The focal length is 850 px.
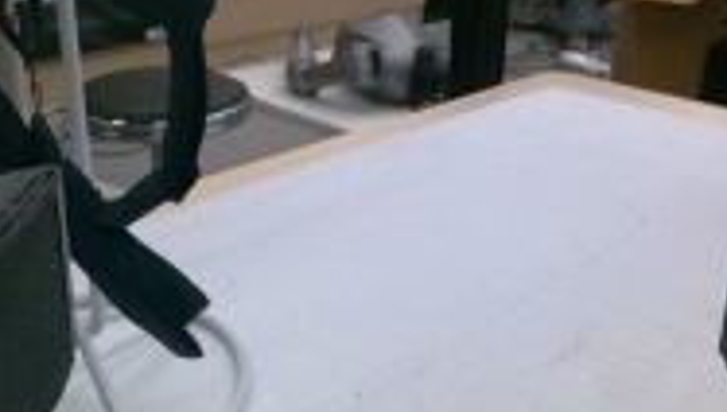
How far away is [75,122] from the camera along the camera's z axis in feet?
0.98

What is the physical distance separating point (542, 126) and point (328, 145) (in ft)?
0.55

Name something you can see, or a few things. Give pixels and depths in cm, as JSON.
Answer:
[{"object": "stand", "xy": [134, 390], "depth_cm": 34.3}]

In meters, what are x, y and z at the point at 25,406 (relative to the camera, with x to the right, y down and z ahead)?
(-0.034, 0.020, 0.083)

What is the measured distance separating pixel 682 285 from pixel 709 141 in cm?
23.9

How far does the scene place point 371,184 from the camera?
0.55m

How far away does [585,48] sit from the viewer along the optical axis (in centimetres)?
346.9

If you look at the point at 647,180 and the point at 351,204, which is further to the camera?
the point at 647,180

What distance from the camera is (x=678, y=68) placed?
90.27 inches

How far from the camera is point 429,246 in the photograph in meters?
0.47

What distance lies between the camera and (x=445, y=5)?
3.77 metres

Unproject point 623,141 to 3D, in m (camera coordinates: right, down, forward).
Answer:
(0.190, -0.048, 0.630)

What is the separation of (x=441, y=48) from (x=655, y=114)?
6.652 feet

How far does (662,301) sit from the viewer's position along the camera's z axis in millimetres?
422

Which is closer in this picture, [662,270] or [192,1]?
[192,1]

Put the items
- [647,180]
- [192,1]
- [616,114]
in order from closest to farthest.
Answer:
[192,1], [647,180], [616,114]

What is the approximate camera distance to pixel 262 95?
108.40 inches

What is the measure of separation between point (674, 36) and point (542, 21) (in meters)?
1.40
